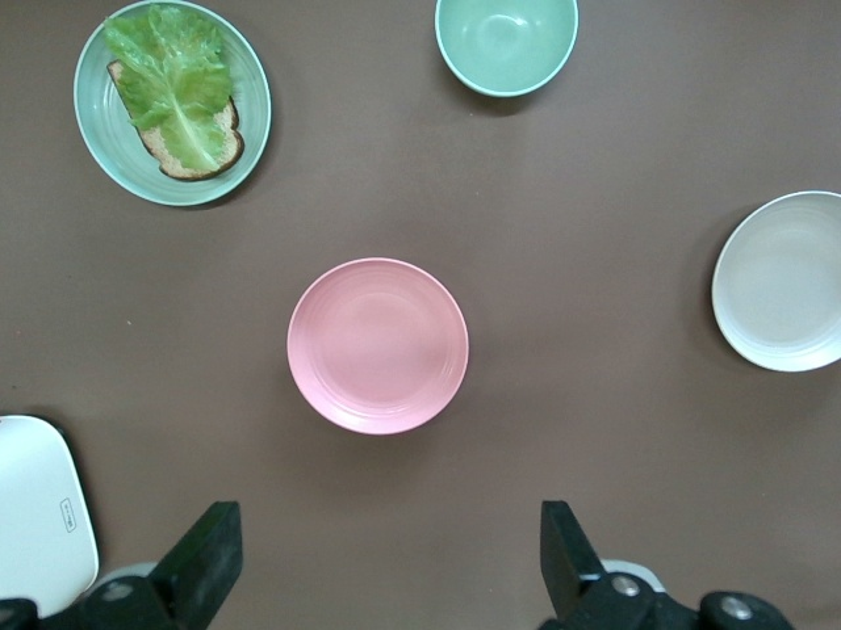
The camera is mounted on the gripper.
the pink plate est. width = 19.7 centimetres
